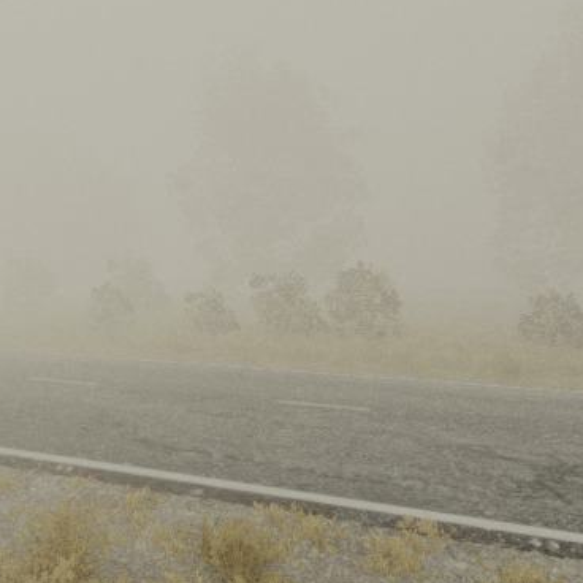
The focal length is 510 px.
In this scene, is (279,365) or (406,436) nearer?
(406,436)

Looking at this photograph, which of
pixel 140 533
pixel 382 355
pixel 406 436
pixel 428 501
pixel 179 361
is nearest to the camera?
pixel 140 533

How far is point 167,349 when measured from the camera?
16.5m

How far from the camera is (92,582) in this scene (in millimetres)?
4084

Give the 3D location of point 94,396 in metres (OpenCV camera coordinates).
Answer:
(-3.98, 2.13, 9.69)

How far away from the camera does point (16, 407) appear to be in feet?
28.9

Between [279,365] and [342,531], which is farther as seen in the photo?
[279,365]

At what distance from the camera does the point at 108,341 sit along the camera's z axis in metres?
18.8

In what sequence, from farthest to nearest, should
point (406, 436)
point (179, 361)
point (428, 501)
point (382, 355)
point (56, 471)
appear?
point (382, 355) → point (179, 361) → point (406, 436) → point (56, 471) → point (428, 501)

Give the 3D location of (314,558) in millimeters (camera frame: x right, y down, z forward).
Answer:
(209, 2697, 5068)

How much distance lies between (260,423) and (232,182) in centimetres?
3390

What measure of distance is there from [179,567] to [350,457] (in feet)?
10.5

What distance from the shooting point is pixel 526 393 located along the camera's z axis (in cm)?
1165

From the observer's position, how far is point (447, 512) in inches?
233

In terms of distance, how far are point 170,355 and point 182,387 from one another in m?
5.41

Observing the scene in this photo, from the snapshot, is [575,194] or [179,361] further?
[575,194]

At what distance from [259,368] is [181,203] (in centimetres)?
2688

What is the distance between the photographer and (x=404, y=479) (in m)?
6.66

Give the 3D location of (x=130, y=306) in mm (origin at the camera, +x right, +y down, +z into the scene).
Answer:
(-7070, 692, 21364)

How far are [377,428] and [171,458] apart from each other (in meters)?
3.46

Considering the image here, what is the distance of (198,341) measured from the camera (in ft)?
57.9
